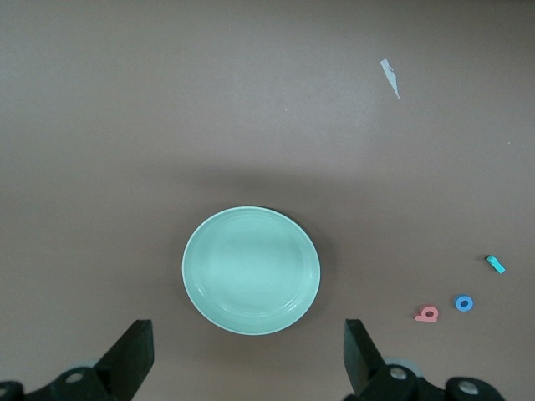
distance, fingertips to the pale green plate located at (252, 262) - 12.6 inches.
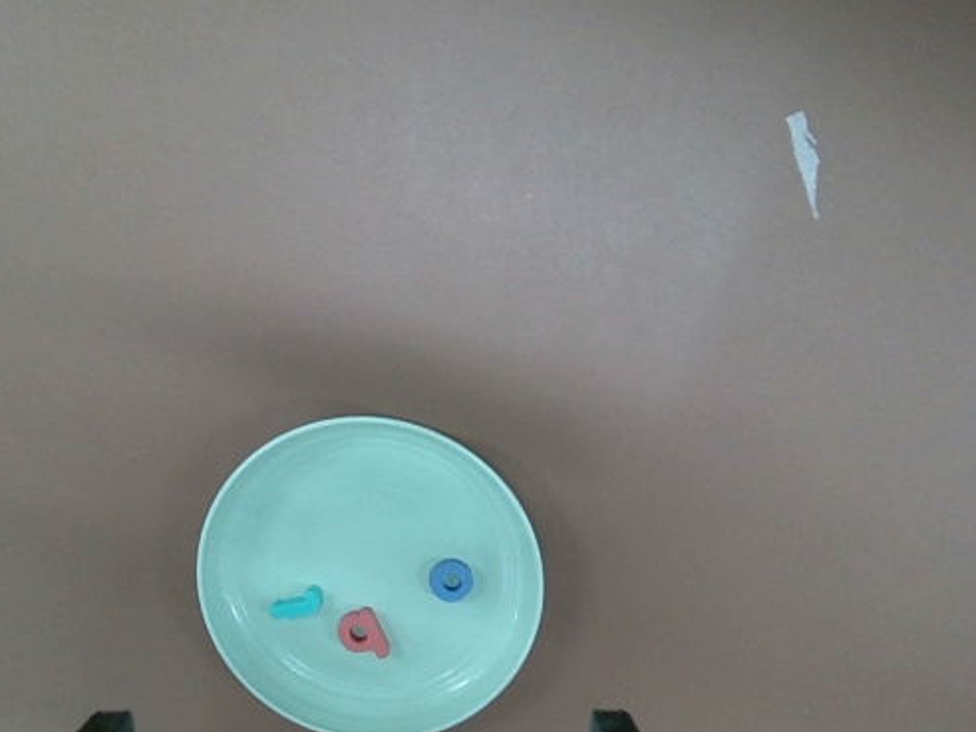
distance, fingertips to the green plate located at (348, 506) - 11.4 inches.
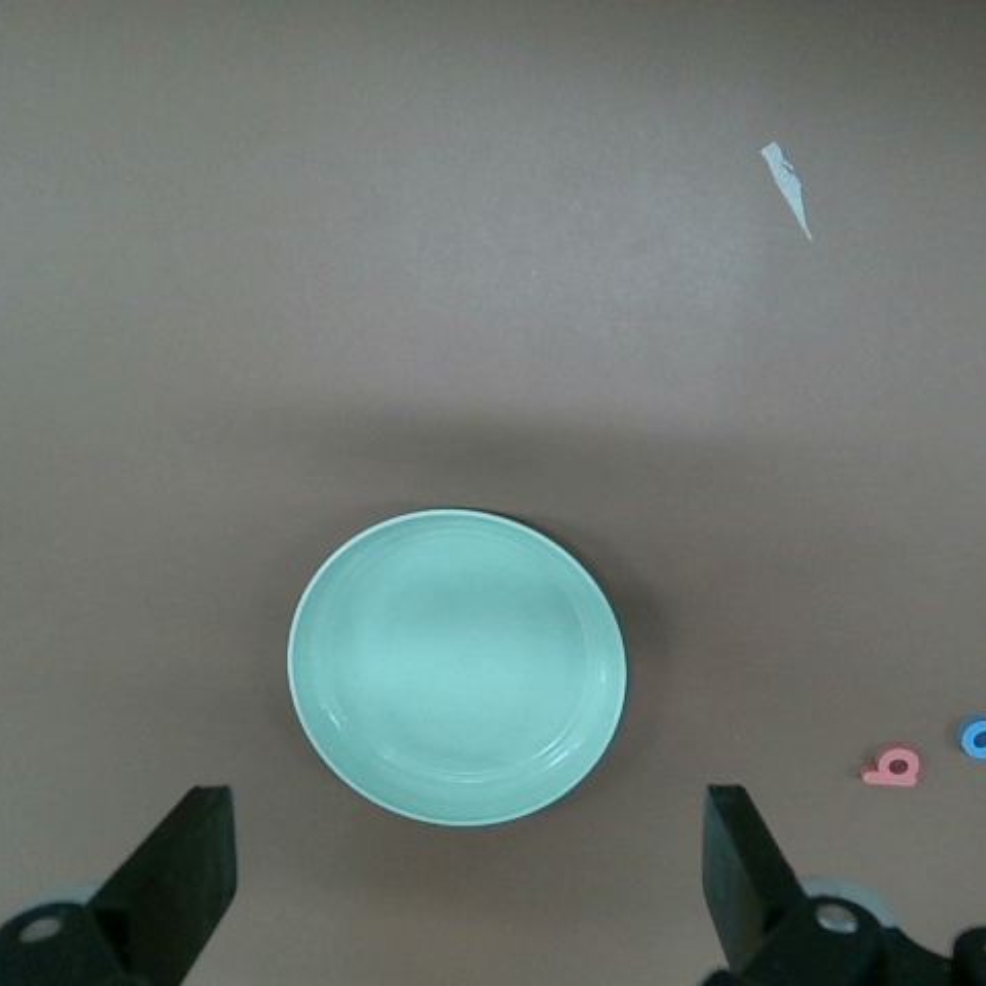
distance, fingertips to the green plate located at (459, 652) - 12.7 inches.
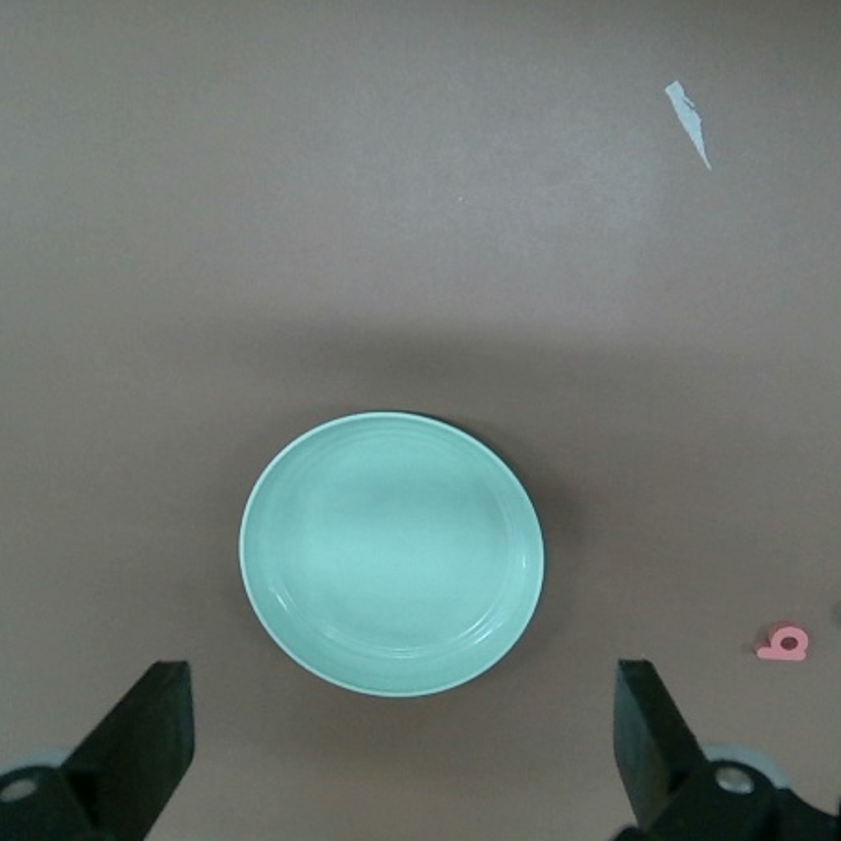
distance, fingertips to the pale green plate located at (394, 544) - 12.7 inches.
